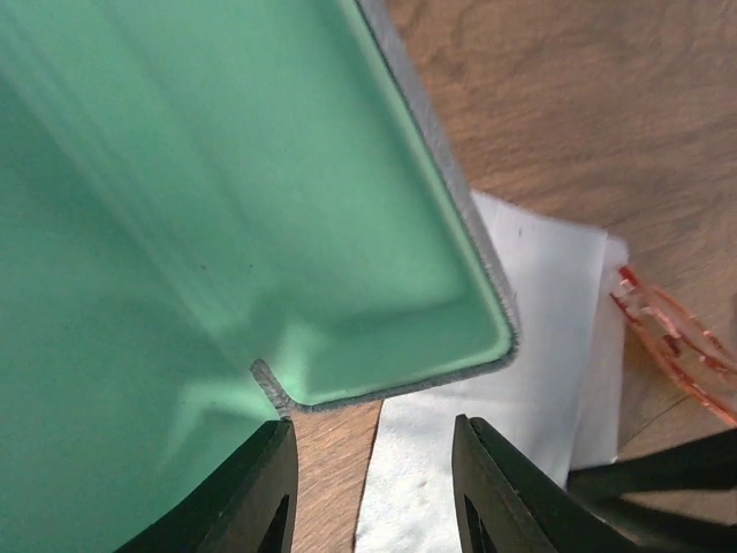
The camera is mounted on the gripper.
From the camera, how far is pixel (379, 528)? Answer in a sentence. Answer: I'd say 15.1 cm.
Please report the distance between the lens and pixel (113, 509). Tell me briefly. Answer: Depth: 11.3 cm.
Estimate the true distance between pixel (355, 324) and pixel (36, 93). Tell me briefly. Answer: About 9.0 cm, straight-line.
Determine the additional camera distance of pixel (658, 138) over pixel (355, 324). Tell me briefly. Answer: About 9.2 cm.
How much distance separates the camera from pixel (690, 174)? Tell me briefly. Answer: Depth: 22.4 cm.
